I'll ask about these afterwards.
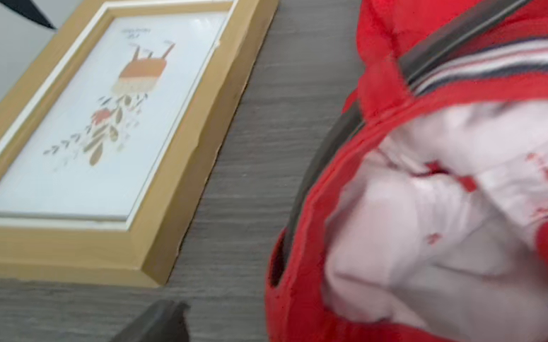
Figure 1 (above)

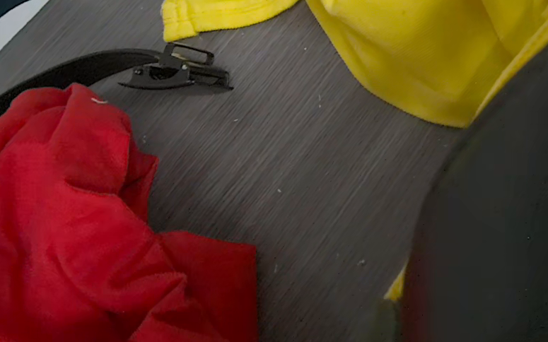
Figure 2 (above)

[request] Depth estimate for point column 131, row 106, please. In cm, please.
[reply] 40.3 cm.
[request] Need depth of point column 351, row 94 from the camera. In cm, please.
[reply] 30.5 cm.
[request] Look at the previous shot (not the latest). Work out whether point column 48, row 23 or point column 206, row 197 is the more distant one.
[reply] Point column 48, row 23.
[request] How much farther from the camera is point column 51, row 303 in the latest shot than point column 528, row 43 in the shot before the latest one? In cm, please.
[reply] 13.5 cm.
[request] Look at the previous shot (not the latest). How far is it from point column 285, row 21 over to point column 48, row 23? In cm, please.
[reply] 22.1 cm.
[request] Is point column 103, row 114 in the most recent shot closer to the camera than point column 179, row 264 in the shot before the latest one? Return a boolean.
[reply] False
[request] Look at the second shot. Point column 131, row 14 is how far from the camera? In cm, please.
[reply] 44.2 cm.
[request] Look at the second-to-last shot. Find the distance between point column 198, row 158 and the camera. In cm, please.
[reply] 26.6 cm.
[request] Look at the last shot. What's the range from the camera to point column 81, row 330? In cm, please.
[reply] 26.2 cm.
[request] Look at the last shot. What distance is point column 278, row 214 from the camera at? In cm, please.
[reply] 31.0 cm.
